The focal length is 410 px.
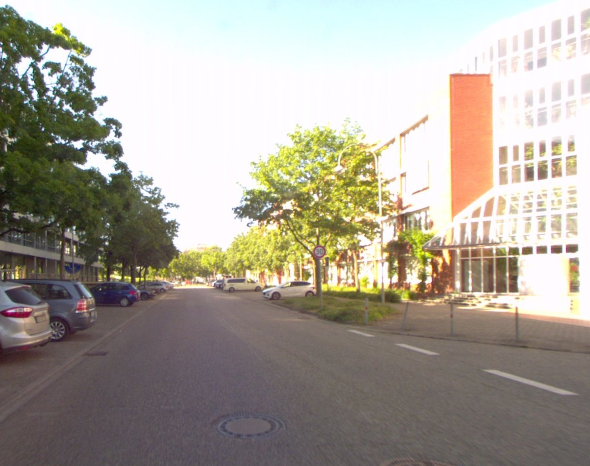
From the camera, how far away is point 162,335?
38.0 ft

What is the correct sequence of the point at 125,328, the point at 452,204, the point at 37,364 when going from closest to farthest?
the point at 37,364 < the point at 125,328 < the point at 452,204

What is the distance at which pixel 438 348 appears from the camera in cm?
1104

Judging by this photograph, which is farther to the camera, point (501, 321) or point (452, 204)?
point (452, 204)

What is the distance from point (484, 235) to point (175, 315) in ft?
68.8

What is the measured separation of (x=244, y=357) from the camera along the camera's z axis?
8.45m

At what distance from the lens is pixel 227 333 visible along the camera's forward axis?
12.0 metres

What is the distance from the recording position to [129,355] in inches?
330

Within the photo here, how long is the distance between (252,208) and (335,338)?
14.4 meters

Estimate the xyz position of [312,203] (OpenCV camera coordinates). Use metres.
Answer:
(0.72, -1.68, 25.65)

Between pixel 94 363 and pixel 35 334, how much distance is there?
1.35 metres

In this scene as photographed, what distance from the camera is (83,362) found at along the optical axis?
302 inches

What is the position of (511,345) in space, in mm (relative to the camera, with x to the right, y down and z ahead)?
(5392, 3009, 11839)

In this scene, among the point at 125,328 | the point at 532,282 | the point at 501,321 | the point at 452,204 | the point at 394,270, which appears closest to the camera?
the point at 125,328

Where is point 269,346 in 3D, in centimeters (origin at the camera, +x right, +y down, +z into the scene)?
(-70, 286, 1011)

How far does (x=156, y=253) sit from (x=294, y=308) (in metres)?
23.4

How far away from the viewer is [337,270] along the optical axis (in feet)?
168

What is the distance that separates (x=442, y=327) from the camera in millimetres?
15281

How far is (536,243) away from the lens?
2659 cm

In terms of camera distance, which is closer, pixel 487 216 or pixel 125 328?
pixel 125 328

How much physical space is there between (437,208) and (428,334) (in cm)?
1967

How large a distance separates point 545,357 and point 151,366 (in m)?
8.89

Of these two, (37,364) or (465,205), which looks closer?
(37,364)
